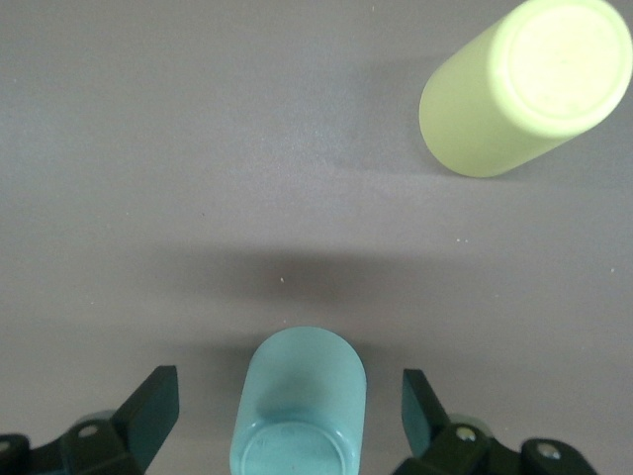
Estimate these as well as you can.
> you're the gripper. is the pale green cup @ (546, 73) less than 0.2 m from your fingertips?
Yes.
